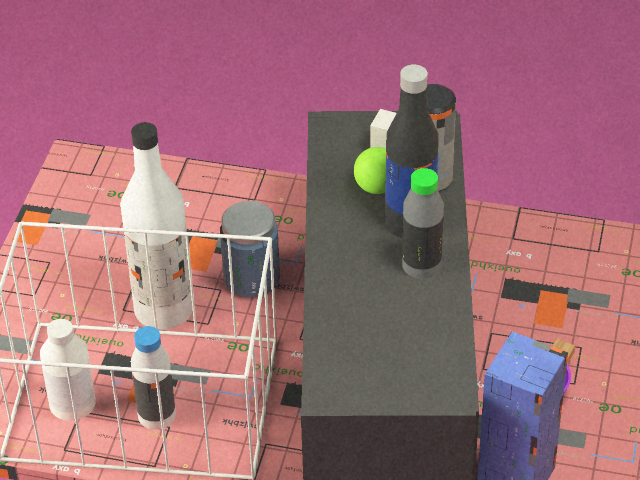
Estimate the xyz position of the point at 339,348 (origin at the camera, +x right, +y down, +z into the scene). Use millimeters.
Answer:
(22, 122, 2091)

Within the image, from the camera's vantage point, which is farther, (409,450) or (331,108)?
(331,108)

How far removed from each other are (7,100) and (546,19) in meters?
1.189

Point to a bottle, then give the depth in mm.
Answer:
(408, 144), 2110 mm

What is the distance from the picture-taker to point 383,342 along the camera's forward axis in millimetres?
2096

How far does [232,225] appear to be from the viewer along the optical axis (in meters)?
2.321

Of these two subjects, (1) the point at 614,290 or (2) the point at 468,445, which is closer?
(2) the point at 468,445

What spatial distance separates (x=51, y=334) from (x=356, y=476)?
0.392 metres

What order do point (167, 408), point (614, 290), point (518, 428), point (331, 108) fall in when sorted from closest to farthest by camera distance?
point (518, 428) → point (167, 408) → point (614, 290) → point (331, 108)

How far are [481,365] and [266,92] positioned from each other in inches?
68.83

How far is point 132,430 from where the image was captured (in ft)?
7.330

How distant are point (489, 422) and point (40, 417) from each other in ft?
1.826

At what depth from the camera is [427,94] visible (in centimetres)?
219.2

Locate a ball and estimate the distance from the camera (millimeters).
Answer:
(371, 170), 2228 millimeters

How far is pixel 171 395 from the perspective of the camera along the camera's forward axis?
2.212 meters

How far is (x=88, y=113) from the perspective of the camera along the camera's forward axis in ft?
12.844

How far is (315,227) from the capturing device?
2.228 metres

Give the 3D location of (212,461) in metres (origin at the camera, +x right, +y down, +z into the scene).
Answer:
(-0.127, 0.261, 2.199)

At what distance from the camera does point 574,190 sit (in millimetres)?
3723
